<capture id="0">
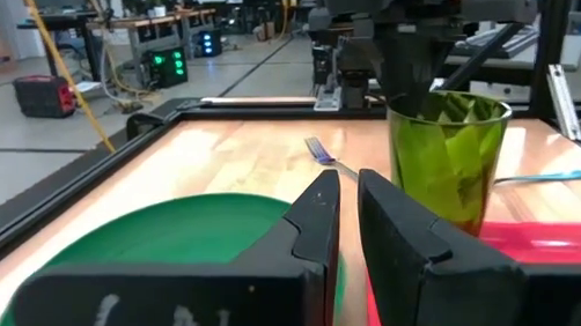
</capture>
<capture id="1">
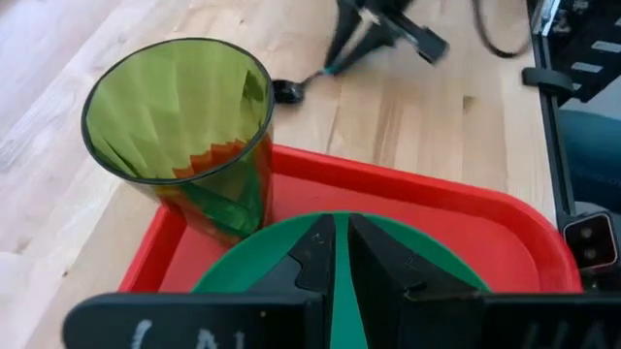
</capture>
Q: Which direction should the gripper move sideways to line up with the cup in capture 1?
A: left
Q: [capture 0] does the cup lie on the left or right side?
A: right
